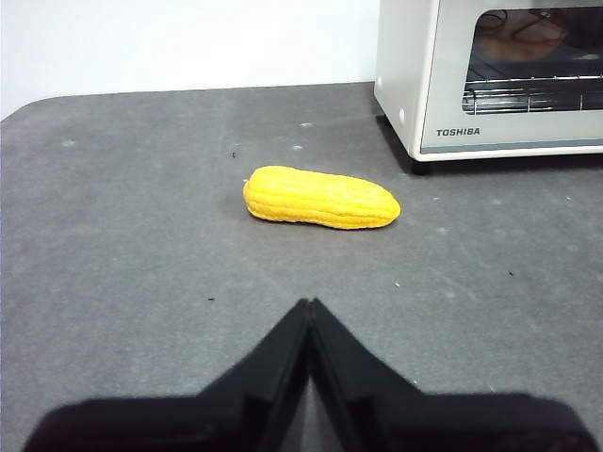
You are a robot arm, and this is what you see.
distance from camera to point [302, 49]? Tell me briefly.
In camera coordinates, point [302, 49] has a depth of 703 mm.
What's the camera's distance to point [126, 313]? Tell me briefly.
The camera is separated from point [126, 313] by 291 mm.
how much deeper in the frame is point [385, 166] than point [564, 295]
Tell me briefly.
The depth of point [385, 166] exceeds that of point [564, 295] by 172 mm.
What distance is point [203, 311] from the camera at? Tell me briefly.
From the viewpoint of this photo, point [203, 311] is 290 mm away.
